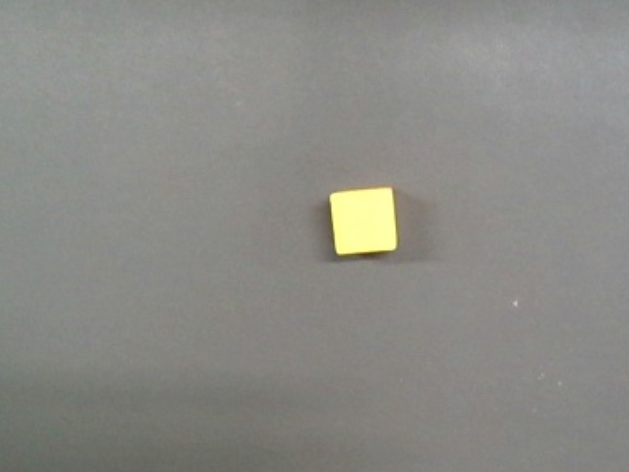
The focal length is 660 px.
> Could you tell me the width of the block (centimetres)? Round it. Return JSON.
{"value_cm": 5}
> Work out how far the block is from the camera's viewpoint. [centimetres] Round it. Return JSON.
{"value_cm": 53}
